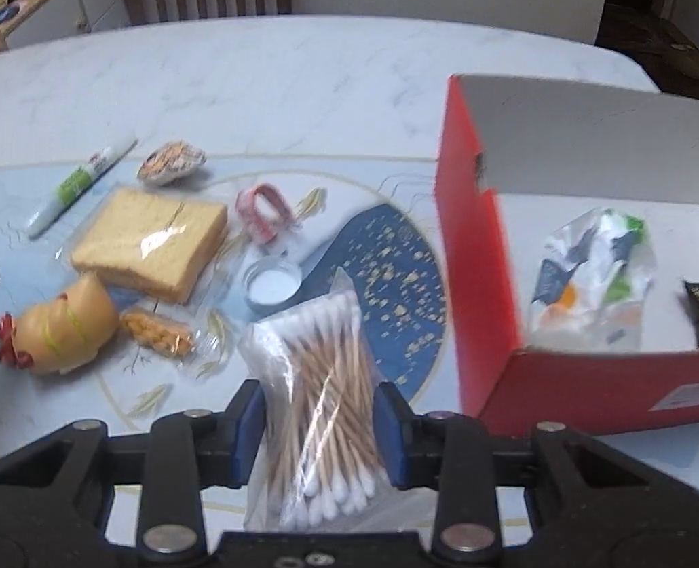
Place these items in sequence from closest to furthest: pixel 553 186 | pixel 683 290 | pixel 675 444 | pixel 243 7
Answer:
1. pixel 675 444
2. pixel 683 290
3. pixel 553 186
4. pixel 243 7

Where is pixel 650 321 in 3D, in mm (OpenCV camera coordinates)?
(219, 28, 320)

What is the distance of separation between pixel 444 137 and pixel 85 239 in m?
0.275

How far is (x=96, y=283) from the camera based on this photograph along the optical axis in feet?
0.965

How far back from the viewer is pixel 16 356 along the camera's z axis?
0.886 feet

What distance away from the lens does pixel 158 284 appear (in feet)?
1.054

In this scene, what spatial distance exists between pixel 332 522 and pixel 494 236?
5.94 inches

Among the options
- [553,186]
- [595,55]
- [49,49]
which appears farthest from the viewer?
[49,49]

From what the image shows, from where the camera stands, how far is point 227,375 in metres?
0.303

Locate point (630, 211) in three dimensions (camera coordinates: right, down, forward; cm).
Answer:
(24.1, -6.1, 38.4)

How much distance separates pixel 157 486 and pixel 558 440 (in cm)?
7.0

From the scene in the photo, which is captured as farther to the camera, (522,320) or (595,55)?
(595,55)

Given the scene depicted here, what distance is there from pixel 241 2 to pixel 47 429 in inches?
46.79

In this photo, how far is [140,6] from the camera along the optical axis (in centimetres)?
110.3

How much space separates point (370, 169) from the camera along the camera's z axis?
1.370ft

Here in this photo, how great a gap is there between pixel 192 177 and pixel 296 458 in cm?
34.0

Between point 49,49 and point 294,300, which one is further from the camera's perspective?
point 49,49

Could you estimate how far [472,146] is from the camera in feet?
0.877

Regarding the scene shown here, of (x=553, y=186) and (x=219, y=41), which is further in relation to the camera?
(x=219, y=41)

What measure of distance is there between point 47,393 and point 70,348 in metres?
0.044

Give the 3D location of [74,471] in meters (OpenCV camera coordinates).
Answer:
(-0.046, 0.032, 0.072)

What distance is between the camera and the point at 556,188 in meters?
0.386

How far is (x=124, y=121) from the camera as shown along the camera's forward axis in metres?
0.477
